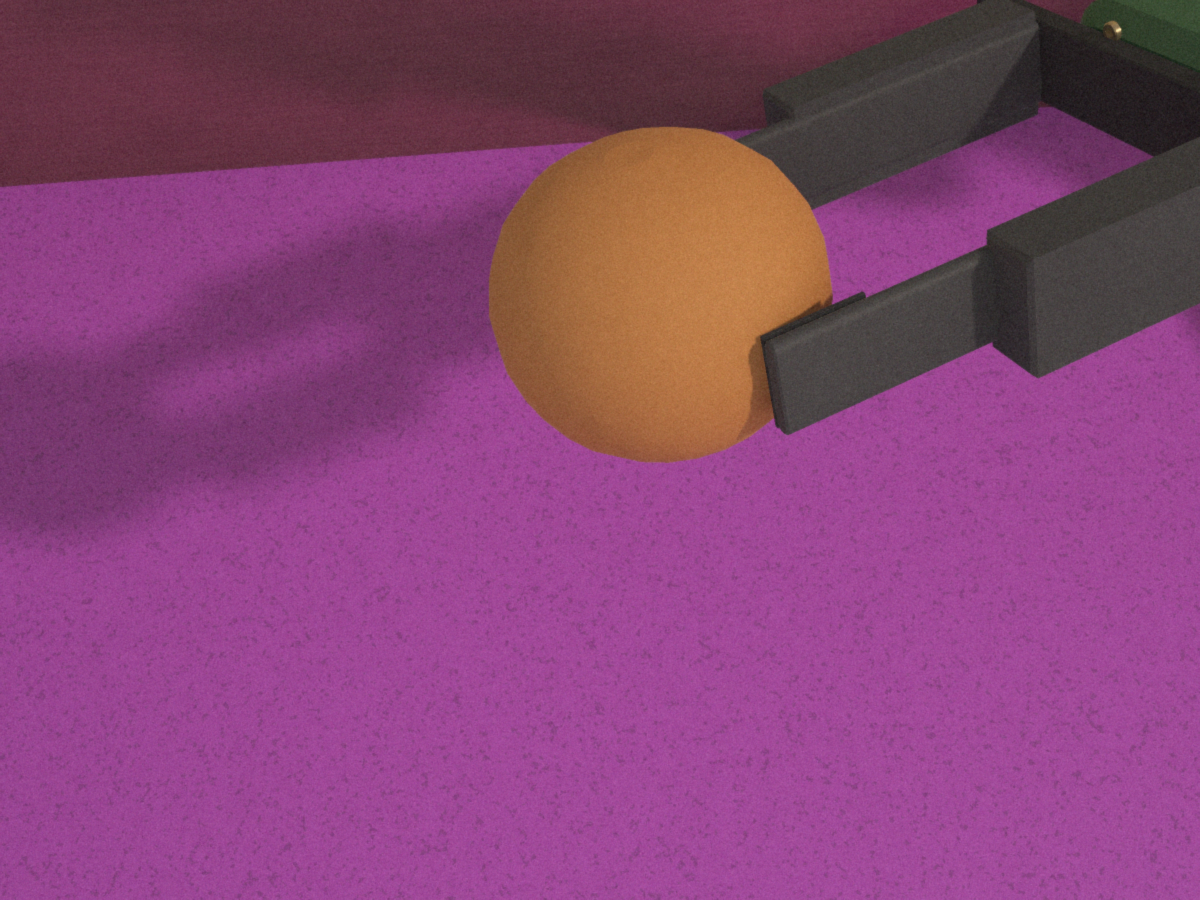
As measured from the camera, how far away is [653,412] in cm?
28.4

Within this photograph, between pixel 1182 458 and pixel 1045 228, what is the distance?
0.33 metres

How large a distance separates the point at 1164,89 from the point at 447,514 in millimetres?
315

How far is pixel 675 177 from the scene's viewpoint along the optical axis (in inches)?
11.07

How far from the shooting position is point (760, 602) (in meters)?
0.54

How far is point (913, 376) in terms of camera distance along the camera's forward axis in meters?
0.29

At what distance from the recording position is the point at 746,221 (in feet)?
0.92

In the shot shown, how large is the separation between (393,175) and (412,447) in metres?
0.14

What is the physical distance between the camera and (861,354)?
0.28 m

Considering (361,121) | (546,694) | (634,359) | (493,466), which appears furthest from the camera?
(361,121)

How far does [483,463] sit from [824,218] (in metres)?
0.18

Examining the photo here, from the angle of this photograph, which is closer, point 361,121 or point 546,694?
point 546,694

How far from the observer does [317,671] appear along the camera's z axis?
1.746 ft

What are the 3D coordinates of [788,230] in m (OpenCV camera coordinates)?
(0.036, -0.042, 0.285)

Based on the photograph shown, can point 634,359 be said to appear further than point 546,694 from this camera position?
No

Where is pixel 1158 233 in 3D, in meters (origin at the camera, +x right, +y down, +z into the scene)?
(0.107, -0.041, 0.285)

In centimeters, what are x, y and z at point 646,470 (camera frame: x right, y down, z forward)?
(1.8, 0.8, 57.2)

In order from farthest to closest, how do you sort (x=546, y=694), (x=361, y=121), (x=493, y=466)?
1. (x=361, y=121)
2. (x=493, y=466)
3. (x=546, y=694)

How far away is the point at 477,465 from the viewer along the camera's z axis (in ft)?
1.88

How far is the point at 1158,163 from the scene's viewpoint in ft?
0.96

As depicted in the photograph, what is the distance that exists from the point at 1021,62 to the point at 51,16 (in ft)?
1.24

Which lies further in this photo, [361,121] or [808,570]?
[361,121]

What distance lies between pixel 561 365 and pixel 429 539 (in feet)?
0.93
